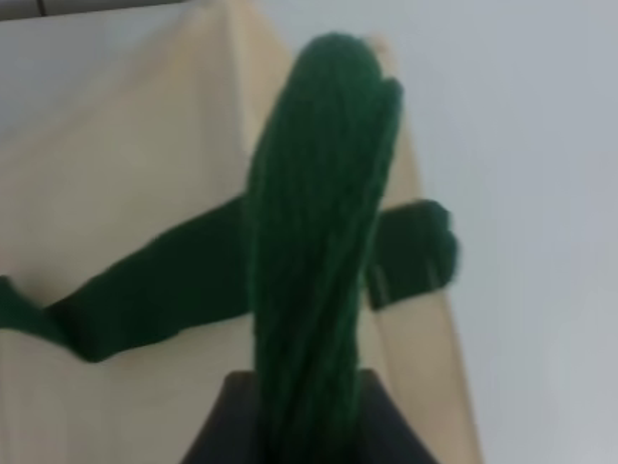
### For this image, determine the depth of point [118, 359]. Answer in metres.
0.468 m.

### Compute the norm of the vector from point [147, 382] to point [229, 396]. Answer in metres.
0.375 m.

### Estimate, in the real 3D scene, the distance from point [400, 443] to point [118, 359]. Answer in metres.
0.398 m.

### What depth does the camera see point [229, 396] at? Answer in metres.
0.100 m.

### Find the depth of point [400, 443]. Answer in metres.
0.090 m.

